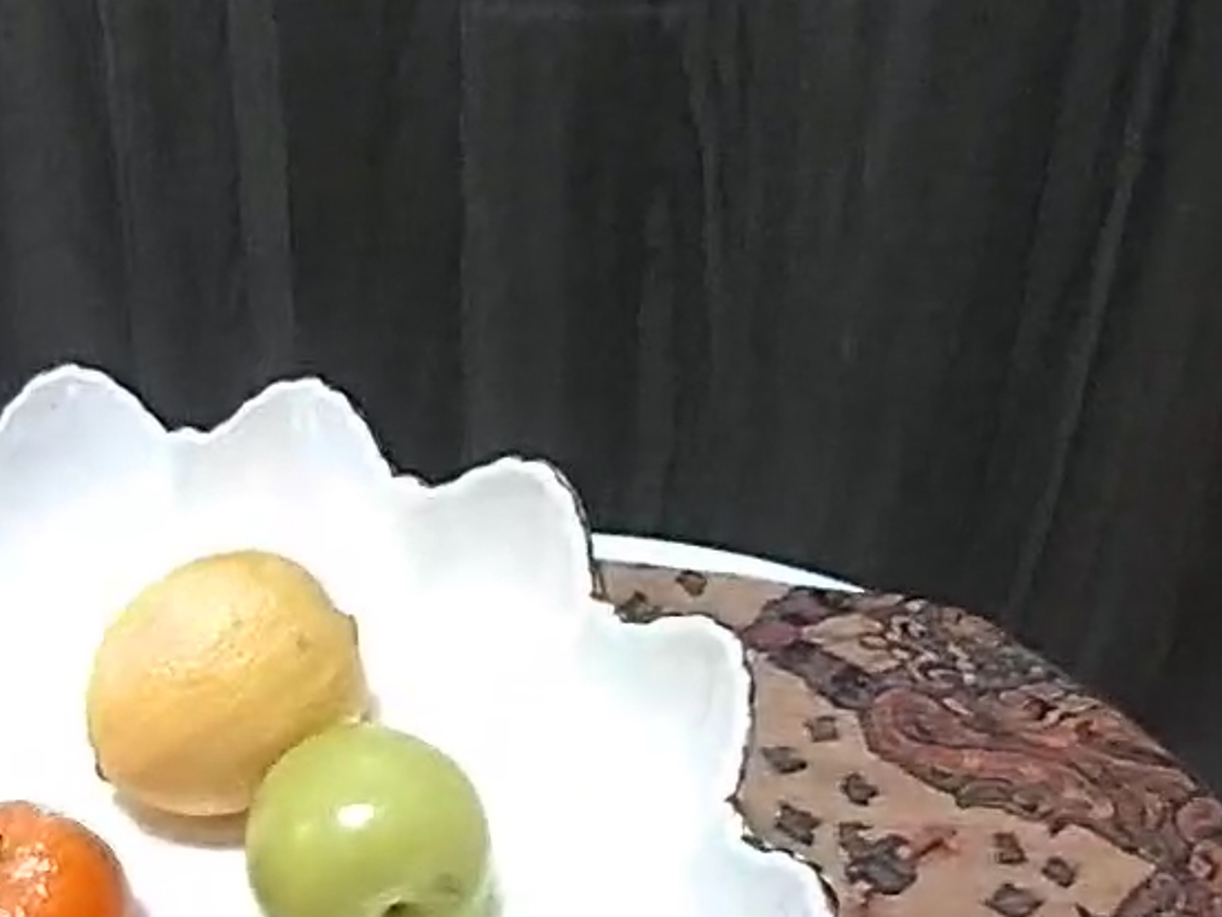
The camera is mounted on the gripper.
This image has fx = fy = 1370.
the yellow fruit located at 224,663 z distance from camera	10.4 inches
